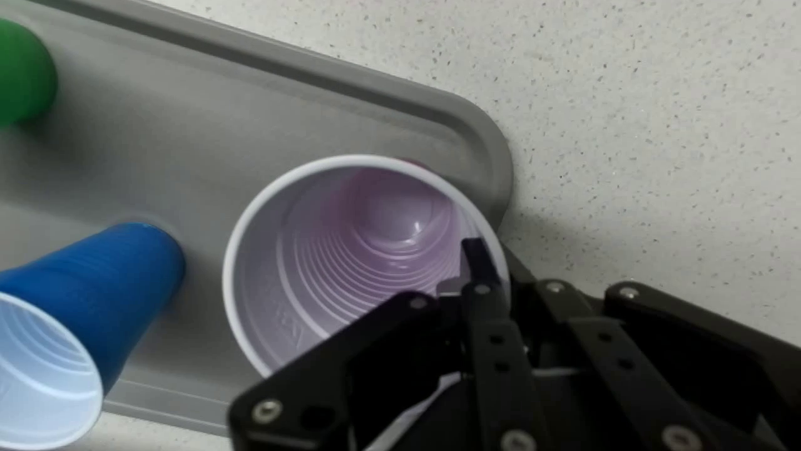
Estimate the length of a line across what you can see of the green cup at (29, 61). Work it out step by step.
Actual size: about 5.1 cm
Edge pixels: (29, 29), (29, 119)
Apparent size = 119 - 29 = 90 px
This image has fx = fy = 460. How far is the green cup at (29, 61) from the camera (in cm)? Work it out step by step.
Depth = focal length * actual size / apparent size = 460 * 5.1 / 90 = 26.1 cm
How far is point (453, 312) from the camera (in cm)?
12.5
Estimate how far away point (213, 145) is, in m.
0.289
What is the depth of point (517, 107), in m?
0.281
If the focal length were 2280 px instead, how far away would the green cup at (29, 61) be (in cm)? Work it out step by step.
Depth = focal length * actual size / apparent size = 2280 * 5.1 / 90 = 129.2 cm
